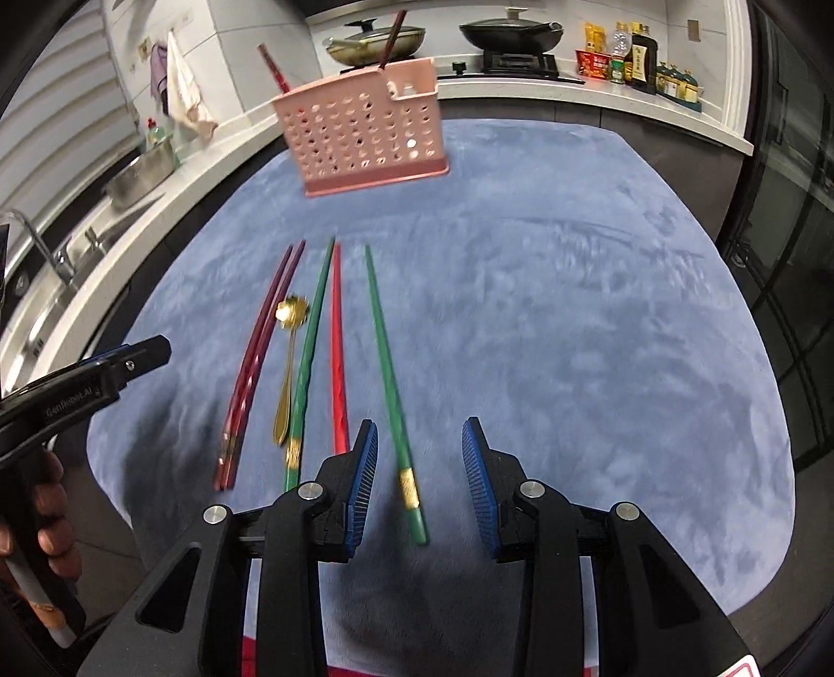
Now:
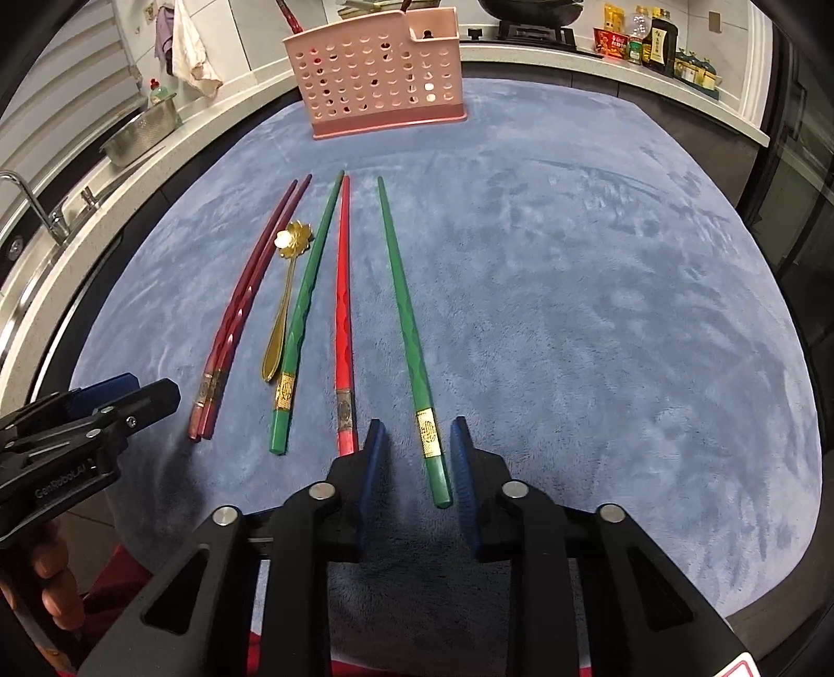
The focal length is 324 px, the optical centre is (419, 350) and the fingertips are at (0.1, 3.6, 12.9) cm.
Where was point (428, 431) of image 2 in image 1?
[408, 486]
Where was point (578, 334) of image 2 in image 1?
[538, 399]
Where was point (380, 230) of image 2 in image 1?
[367, 304]
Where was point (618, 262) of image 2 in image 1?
[582, 323]
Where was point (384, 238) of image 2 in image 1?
[371, 313]
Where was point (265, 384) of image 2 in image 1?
[276, 446]
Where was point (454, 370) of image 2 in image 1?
[430, 435]
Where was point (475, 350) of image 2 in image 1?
[448, 417]
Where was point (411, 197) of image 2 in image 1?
[395, 266]
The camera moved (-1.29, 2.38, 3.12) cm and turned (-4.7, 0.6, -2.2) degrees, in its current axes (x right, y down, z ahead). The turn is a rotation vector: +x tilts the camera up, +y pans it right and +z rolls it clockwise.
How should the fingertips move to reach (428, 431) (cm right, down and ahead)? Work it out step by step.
Same point in image 1: (408, 486)
Lens distortion: small
With the camera's turn undone = (408, 486) rotated by (4.7, -0.6, 2.2) degrees = (400, 455)
Parallax in x = 400 - 428 = -28 px
Pixels from centre = 400 - 419 = -19 px
Depth = (focal length * move right - pixels from centre * move ahead) / parallax = (324 * (-1.29) - (-19) * 3.12) / (-28) = (-417.96 - (-59.28)) / (-28) = -358.68 / (-28) = 12.8 cm
Right of the camera = (x - centre x) * depth / focal length = (428 - 419) * 12.8 / 324 = 0.4 cm
Down from the camera = (y - centre y) * depth / focal length = (431 - 350) * 12.8 / 324 = 3.2 cm
Offset = (right, down, depth) - fingertips = (0.4, 3.2, 12.8) - (0.1, 3.6, 12.9) = (0.3, -0.4, -0.1) cm
Is that point where the fingertips would close? yes
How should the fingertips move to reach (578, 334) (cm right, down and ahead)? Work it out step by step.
Same point in image 1: (538, 399)
Lens distortion: too large to triangulate
Depth ~ 14.4 cm
Right of the camera ~ 7.8 cm
Down from the camera ~ -0.8 cm
Offset = (right, down, depth) - fingertips = (7.8, -0.8, 14.4) - (0.1, 3.6, 12.9) = (7.7, -4.4, 1.5) cm
Is that point where the fingertips would close? no
